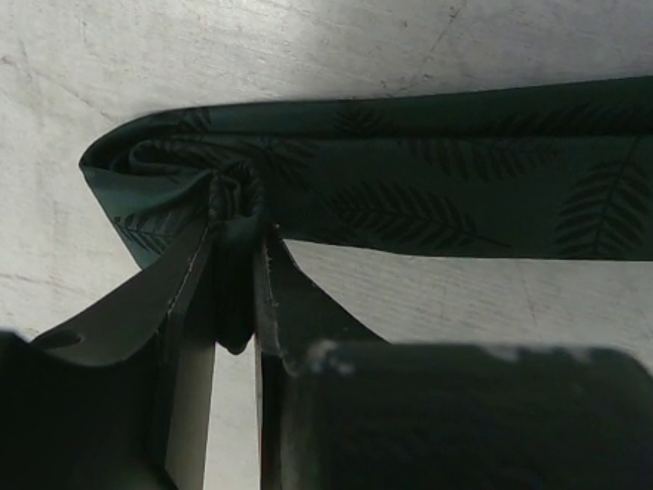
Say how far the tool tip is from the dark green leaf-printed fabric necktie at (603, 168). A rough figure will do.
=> The dark green leaf-printed fabric necktie at (603, 168) is 8 centimetres away.
